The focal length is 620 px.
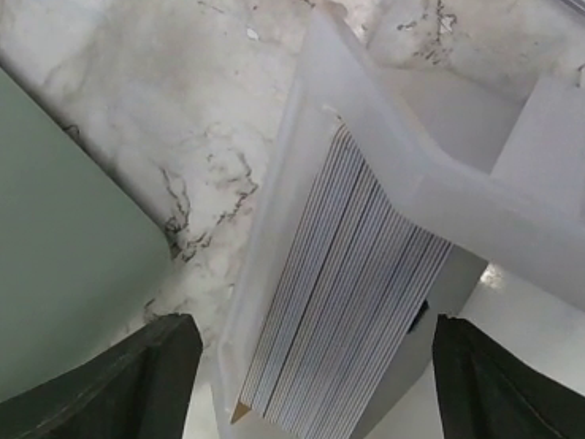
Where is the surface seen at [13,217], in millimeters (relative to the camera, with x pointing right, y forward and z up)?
(-77, 178, 0)

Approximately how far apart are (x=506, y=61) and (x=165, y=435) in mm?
118

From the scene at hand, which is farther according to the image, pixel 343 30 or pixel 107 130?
pixel 107 130

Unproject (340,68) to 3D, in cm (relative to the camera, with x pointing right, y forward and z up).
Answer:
(0.9, 11.8, 2.8)

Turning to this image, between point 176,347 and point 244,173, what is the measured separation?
0.07m

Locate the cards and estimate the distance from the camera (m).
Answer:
[340, 301], 0.132 m

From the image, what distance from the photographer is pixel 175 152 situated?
0.21 meters

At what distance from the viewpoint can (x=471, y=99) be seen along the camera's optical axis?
14.5 cm

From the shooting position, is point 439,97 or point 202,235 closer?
point 439,97

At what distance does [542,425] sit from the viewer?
0.08 metres

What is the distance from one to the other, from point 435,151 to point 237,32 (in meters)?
0.10

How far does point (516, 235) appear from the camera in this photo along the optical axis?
0.09 metres

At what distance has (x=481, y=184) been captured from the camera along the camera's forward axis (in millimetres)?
87

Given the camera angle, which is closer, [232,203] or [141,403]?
[141,403]

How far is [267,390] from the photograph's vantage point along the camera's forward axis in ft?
0.51

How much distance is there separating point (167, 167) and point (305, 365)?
0.314ft

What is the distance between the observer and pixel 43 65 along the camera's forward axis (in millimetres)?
217

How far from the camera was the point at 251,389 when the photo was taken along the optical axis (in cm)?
15.9

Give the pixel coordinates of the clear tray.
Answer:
(511, 183)
